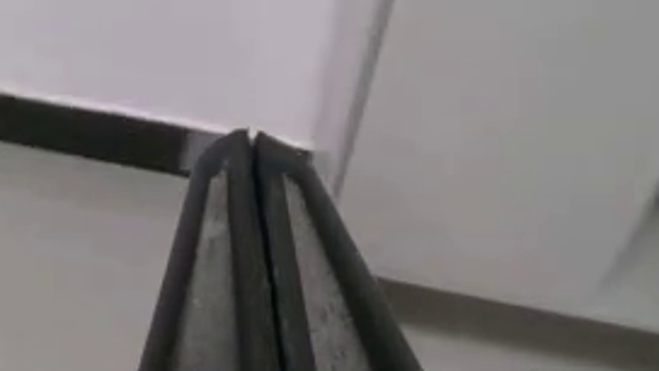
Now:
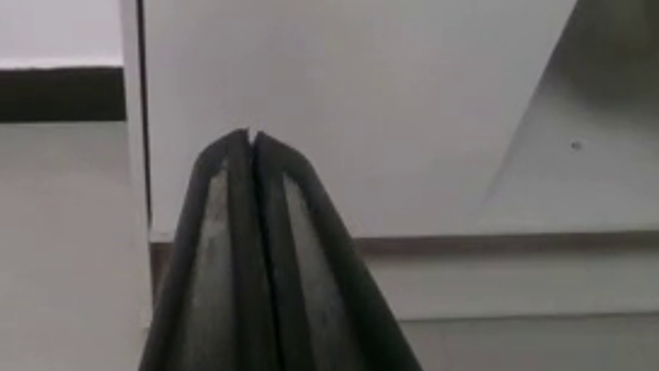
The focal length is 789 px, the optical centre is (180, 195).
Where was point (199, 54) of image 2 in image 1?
[410, 112]
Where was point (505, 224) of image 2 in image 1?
[618, 317]
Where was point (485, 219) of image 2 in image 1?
[602, 310]
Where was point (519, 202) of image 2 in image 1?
[633, 304]
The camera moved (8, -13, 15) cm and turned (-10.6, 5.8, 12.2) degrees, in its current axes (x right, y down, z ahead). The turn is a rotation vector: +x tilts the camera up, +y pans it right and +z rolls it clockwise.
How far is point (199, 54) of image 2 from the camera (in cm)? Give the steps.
In image 1: (410, 112)
Lens distortion: small
With the camera's turn undone = (410, 112) rotated by (10.6, -5.8, -12.2) degrees = (295, -76)
Disparity in y = -76 - 54 = -130 px
Pixels from centre = -76 - 195 = -271 px
Depth = (focal length * move down - pixels from centre * move ahead) / disparity = (789 * (-13) - (-271) * 15) / (-130) = (-10257 - (-4065)) / (-130) = -6192 / (-130) = 47.6 cm
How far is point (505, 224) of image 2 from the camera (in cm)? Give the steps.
In image 1: (618, 317)
Lens distortion: too large to triangulate
Depth: about 62.9 cm
